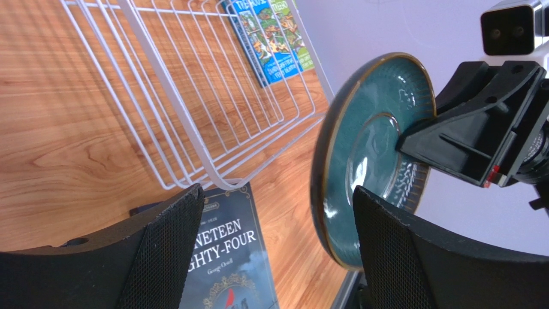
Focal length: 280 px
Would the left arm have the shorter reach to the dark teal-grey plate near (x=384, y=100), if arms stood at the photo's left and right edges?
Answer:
No
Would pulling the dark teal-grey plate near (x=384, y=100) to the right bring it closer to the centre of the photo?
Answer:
No
